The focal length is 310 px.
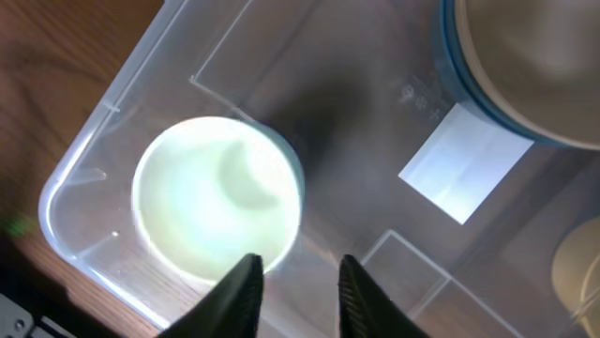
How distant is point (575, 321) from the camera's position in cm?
27.3

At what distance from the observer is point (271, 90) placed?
25.6 cm

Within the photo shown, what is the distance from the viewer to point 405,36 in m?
0.24

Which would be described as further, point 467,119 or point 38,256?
point 38,256

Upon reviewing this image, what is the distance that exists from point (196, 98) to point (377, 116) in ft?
0.51

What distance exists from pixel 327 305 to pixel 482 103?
0.695ft

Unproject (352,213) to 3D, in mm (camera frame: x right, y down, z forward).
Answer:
(48, 40, 267)

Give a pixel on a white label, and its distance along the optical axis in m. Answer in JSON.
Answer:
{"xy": [466, 175], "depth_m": 0.255}

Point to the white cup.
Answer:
[216, 197]

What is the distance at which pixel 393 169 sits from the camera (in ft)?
0.85

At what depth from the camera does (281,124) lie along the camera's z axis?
0.852 feet

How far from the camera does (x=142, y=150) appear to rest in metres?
0.27

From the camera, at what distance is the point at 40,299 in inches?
11.27

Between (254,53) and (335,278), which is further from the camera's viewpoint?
(335,278)

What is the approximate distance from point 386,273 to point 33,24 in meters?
0.38

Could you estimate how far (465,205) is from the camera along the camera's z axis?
0.26 metres

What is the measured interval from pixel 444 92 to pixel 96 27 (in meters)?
0.30

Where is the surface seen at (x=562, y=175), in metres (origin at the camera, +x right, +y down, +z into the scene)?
(0.226, 0.006, 0.256)
